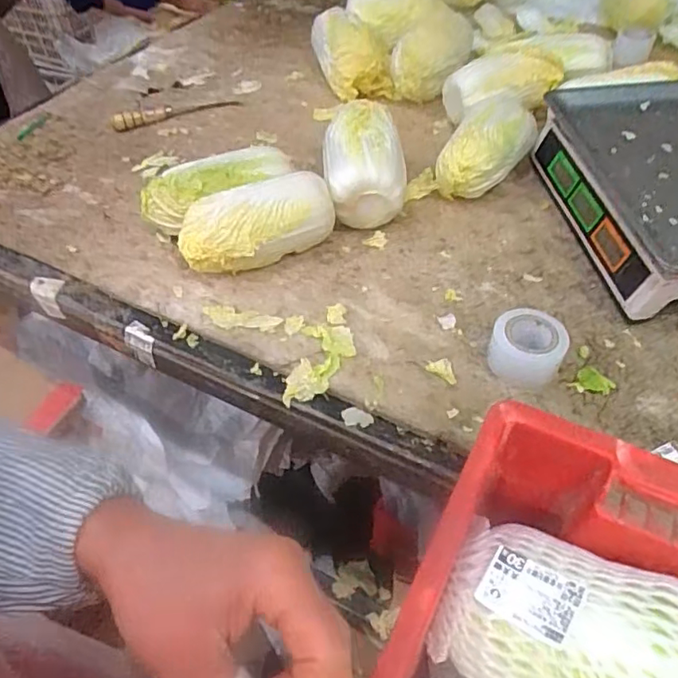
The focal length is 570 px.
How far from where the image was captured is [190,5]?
1201 mm

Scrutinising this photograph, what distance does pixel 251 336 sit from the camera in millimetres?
604

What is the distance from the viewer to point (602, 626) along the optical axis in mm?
331

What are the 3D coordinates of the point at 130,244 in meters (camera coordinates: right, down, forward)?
(-0.258, -0.117, 0.705)

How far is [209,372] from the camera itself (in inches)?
23.86

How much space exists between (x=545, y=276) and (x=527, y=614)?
0.407 metres

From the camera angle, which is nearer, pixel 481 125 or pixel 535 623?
pixel 535 623

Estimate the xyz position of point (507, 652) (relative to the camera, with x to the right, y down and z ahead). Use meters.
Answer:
(0.104, 0.194, 0.352)

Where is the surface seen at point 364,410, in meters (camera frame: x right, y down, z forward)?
(0.024, 0.069, 0.552)

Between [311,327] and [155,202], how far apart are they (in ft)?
0.810

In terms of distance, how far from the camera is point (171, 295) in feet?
2.109

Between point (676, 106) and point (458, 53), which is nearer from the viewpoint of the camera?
point (676, 106)

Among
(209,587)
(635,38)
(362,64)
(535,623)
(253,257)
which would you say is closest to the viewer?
(209,587)

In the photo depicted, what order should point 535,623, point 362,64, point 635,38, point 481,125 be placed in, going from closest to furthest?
1. point 535,623
2. point 481,125
3. point 362,64
4. point 635,38

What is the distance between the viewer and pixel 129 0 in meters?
1.293

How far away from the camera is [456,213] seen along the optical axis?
2.460ft

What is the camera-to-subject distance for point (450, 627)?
0.371m

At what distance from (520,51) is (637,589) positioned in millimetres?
745

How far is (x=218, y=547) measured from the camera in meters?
0.252

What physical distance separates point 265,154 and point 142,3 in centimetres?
84.1

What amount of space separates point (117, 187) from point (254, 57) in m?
0.534

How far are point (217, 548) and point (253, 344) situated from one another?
36.0 centimetres

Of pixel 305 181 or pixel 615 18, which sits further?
pixel 615 18
